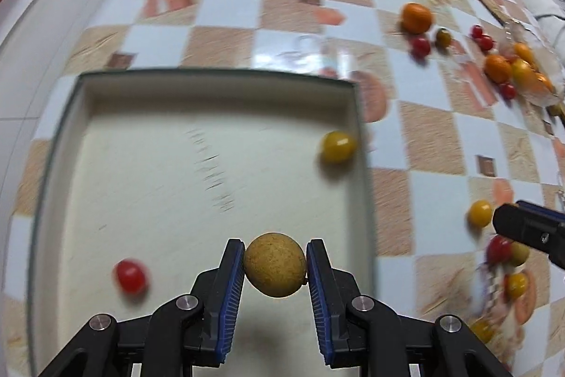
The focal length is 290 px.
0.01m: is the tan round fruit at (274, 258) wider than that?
yes

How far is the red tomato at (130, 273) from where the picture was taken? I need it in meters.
approximately 0.15m

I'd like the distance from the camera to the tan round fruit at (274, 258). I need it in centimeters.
approximately 11cm

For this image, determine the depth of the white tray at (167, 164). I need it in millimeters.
approximately 189mm

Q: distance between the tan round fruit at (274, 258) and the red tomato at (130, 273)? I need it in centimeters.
approximately 10cm

